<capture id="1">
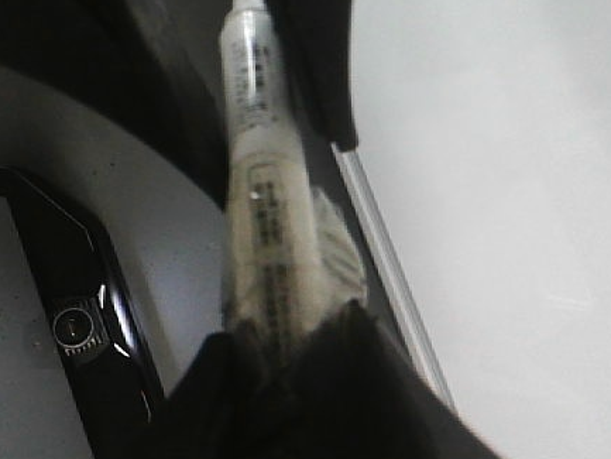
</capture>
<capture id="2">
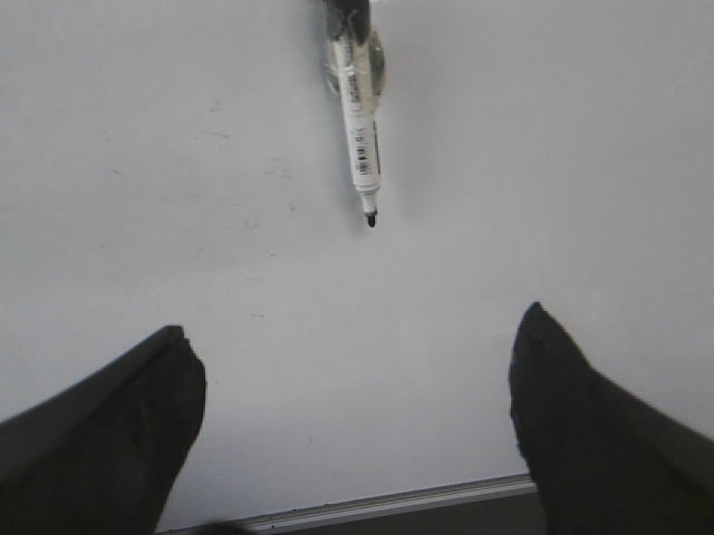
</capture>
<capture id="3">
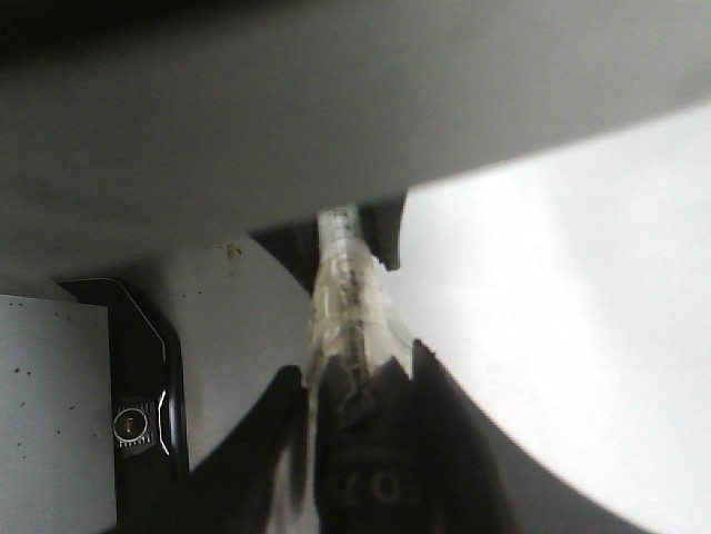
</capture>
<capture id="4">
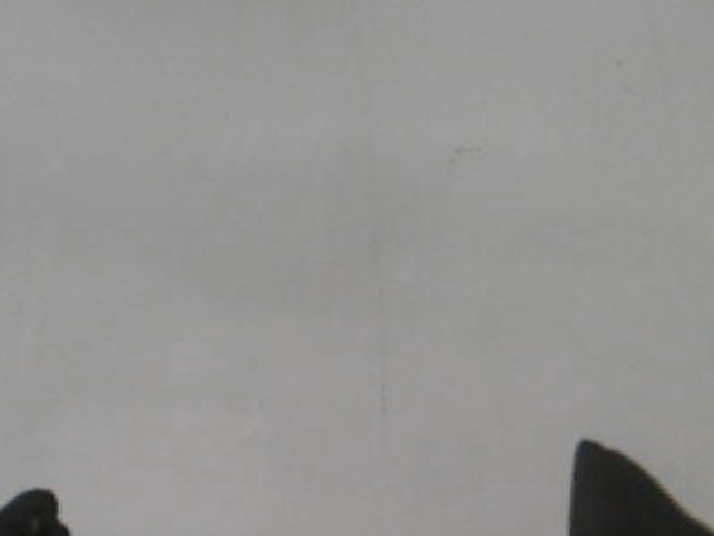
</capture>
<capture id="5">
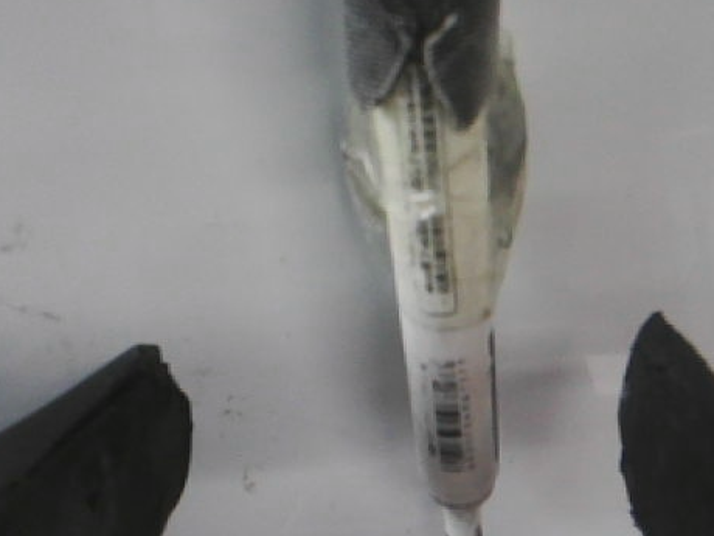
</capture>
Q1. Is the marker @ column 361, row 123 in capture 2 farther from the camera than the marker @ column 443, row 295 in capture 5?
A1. Yes.

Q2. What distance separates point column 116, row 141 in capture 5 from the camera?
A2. About 13.0 centimeters.

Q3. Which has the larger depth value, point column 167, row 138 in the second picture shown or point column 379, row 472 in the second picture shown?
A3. Point column 379, row 472 in the second picture shown.

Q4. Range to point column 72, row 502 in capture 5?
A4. About 9.2 centimeters.

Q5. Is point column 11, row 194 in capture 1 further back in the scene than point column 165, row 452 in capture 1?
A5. Yes.

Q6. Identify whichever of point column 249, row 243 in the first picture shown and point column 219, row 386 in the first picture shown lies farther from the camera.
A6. Point column 249, row 243 in the first picture shown.

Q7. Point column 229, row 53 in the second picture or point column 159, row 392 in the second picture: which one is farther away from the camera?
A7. Point column 229, row 53 in the second picture.

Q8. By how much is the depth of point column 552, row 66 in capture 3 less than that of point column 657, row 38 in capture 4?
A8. 18.4 centimeters.

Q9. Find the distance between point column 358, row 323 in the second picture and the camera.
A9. About 33.4 centimeters.

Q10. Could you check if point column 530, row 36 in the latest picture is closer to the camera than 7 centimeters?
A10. No.

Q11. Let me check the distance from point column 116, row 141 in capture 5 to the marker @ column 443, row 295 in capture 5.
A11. About 6.1 centimeters.

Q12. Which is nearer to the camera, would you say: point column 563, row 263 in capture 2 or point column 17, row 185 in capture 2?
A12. Point column 17, row 185 in capture 2.

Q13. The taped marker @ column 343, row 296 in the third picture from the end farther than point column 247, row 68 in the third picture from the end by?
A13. About 4.4 centimeters.

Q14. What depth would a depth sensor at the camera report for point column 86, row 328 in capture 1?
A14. About 92.0 centimeters.

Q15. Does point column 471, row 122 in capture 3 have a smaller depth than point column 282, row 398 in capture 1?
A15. No.

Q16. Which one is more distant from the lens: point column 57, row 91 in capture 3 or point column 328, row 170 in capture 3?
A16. Point column 328, row 170 in capture 3.

